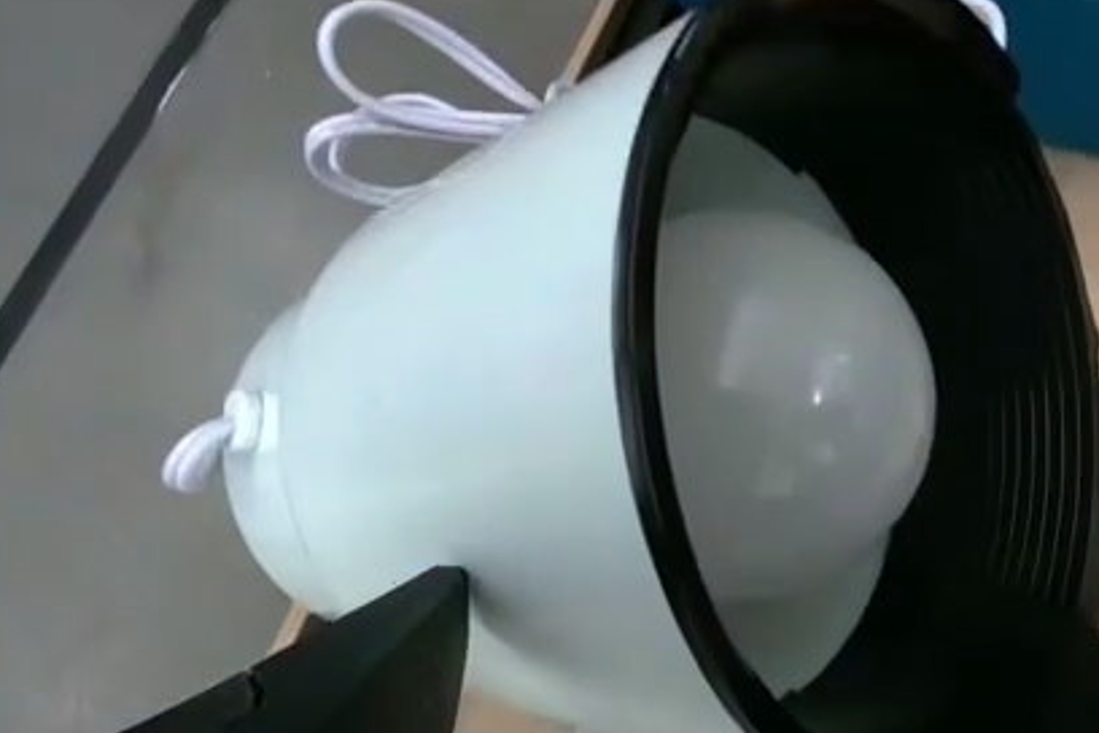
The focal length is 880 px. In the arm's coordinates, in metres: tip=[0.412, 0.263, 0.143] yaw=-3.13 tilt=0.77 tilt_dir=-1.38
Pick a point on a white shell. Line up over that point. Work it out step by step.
White shell: pixel (478, 543)
Going straight down, the gripper lands at: (699, 605)
Error right in the image ≈ -0.026 m
Error up in the image ≈ 0.006 m
Image right, in the arm's axes = (cos(yaw), sin(yaw)) = (cos(-3.13), sin(-3.13)) = (-1.000, -0.012)
Image up, in the arm's axes = (-sin(yaw), cos(yaw)) = (0.012, -1.000)
Move = error right × image right + error up × image up = -0.026 × (-1.000, -0.012) + 0.006 × (0.012, -1.000) = (0.026, -0.006) m
Target = tip + move = (0.412, 0.263) + (0.026, -0.006) = (0.438, 0.257) m
Distance to move = √(0.026² + (-0.006)²) = 0.027 m
Already lined up (within 0.02 m)? 0.027 ≥ 0.02, so no
